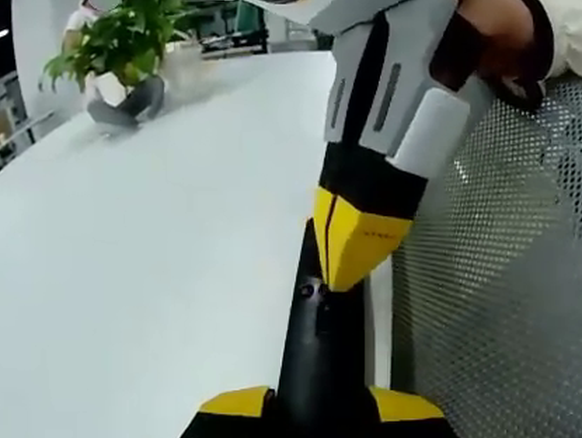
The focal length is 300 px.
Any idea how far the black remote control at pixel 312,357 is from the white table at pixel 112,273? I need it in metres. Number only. 0.168
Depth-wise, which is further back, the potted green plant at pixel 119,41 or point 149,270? potted green plant at pixel 119,41
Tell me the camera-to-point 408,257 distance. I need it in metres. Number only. 0.184
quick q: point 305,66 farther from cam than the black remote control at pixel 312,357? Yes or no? yes
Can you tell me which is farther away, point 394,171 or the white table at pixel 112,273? white table at pixel 112,273
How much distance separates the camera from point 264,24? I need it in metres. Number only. 1.478
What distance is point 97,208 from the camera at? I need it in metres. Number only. 0.275
